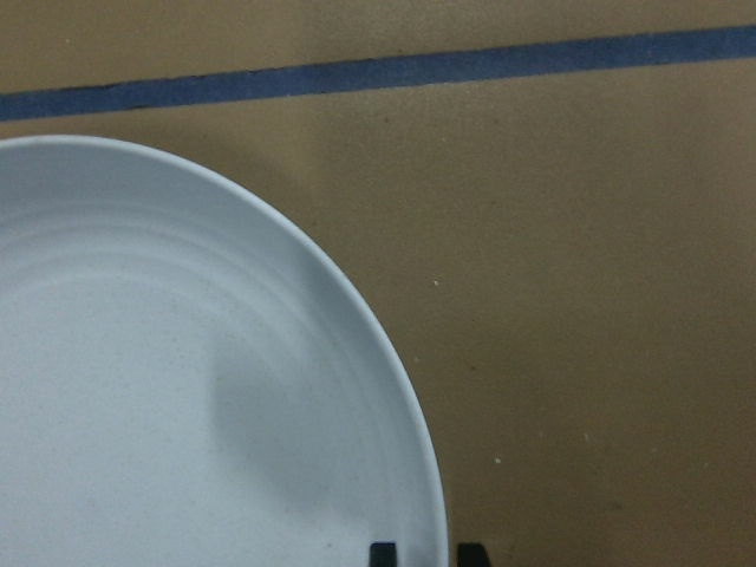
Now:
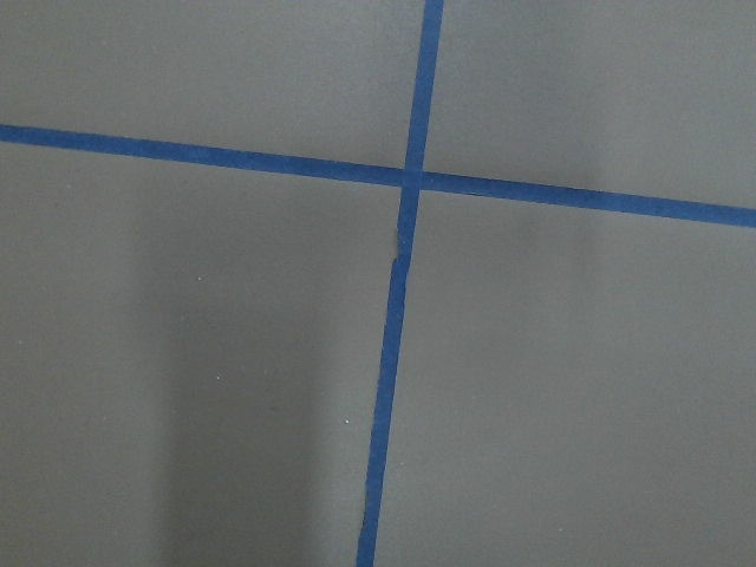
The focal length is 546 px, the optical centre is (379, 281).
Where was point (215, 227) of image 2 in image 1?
[452, 187]
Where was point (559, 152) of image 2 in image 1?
out of view
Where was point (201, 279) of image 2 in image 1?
[441, 283]
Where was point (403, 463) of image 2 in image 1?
out of view
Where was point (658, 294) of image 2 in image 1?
out of view
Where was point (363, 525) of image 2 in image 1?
out of view
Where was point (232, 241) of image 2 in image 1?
[486, 206]
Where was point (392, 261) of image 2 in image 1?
out of view
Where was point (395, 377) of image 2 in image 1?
out of view
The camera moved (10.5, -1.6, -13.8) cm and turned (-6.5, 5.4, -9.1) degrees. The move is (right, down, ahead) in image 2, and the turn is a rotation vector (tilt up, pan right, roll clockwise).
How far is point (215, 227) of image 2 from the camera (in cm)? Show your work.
Match in image 1: (452, 187)
Lens distortion: small
Corrected for the turn = (452, 187) rotated by (6.5, -5.4, 9.1) degrees = (421, 132)
Shift in x = 421 - 215 = 206 px
Pixels from centre = 421 - 379 = 42 px
Depth = (focal length × move right - pixels from centre × move ahead) / shift = (546 × 10.5 - 42 × (-13.8)) / 206 = (5733 - (-579.6)) / 206 = 6312.6 / 206 = 30.6 cm
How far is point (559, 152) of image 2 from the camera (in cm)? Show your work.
Match in image 1: out of view, so can't triangulate
Estimated depth ≈ 30.3 cm
